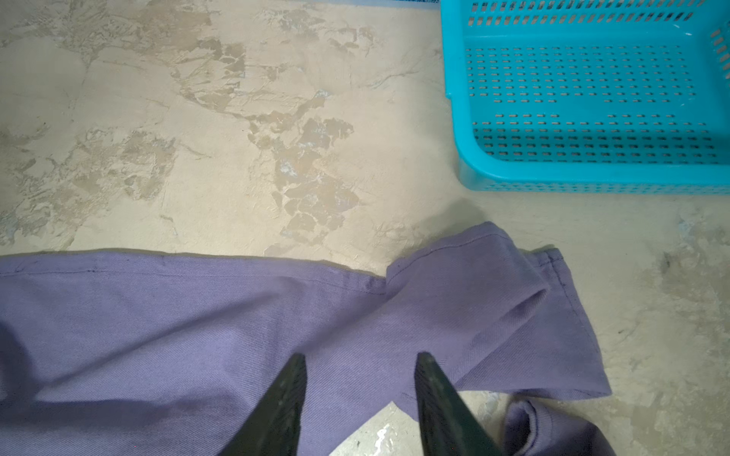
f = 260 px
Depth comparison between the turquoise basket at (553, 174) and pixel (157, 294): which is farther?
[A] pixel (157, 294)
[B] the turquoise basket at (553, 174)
A
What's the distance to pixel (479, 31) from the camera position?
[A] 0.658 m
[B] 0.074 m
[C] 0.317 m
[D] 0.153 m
C
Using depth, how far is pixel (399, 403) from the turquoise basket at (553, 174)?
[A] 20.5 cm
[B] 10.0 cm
A
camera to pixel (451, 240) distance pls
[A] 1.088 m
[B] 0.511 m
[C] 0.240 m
C
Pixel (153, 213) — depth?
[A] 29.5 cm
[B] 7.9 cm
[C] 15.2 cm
A
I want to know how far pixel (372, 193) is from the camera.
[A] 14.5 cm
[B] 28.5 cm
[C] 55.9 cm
B
